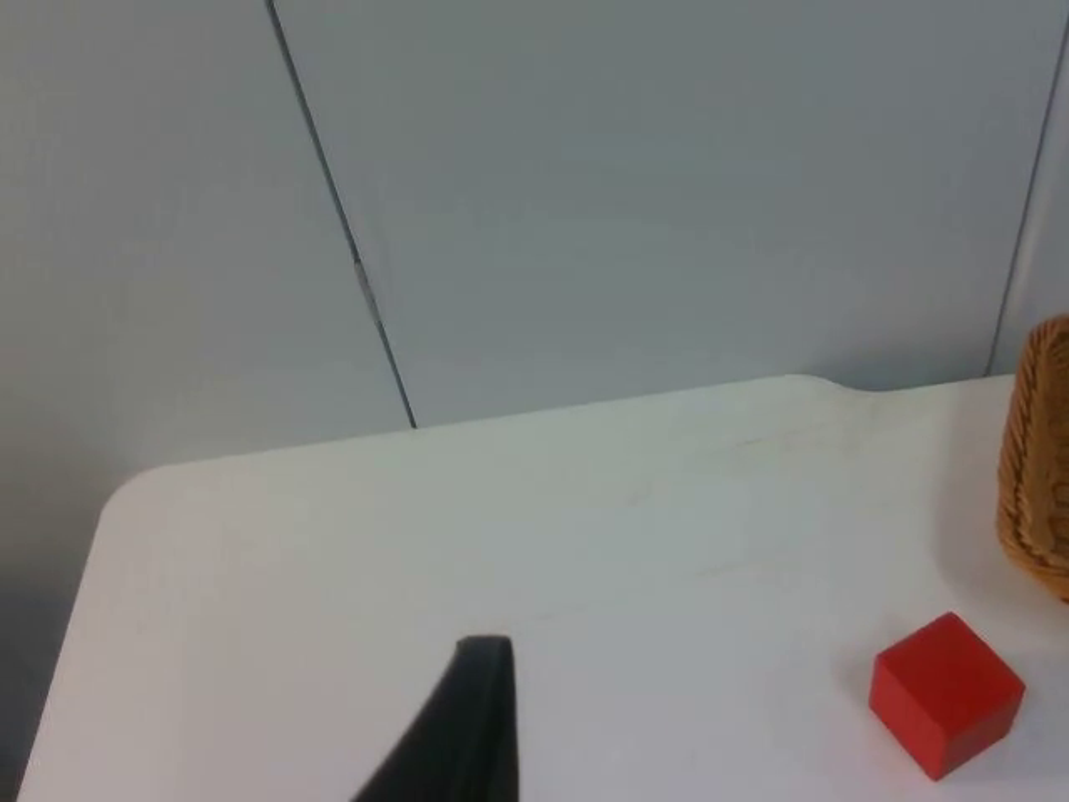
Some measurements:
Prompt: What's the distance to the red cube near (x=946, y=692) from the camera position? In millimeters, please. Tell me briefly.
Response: The distance from the camera to the red cube near (x=946, y=692) is 472 millimeters.

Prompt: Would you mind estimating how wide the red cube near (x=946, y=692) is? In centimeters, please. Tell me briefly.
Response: In reality, the red cube near (x=946, y=692) is 6.4 centimeters wide.

